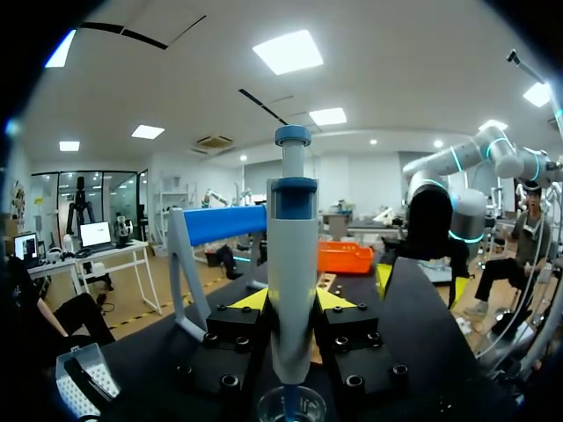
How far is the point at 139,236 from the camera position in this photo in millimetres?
4298

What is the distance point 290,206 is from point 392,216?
103.71 inches

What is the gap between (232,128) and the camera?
336.0cm

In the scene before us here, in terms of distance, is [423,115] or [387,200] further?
[387,200]

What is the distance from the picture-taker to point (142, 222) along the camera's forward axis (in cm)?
439.5

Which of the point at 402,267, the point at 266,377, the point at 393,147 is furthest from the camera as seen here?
the point at 393,147

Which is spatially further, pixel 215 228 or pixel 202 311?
pixel 215 228

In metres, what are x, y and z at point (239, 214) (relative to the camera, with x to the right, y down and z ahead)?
(-0.119, -0.012, 0.425)

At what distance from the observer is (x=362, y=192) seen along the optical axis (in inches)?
201.05

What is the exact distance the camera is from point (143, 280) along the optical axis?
2127mm

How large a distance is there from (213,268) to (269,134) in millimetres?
3066

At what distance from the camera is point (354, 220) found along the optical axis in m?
2.649

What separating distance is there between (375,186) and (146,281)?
5763 mm

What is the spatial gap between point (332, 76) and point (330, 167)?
11.757 ft

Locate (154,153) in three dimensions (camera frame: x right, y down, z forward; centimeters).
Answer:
(-350.9, -171.9, 365.1)

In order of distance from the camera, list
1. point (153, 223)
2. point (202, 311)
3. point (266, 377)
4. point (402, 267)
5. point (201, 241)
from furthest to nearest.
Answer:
point (153, 223), point (402, 267), point (201, 241), point (202, 311), point (266, 377)

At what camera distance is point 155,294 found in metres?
1.364

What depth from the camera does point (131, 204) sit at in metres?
4.097

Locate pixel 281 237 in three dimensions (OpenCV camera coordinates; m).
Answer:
(-0.004, 0.008, 0.086)

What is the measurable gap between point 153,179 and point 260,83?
11.834 feet

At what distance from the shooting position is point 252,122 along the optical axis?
3.206 meters

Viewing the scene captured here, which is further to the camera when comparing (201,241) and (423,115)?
(423,115)

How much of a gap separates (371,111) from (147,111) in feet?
12.365
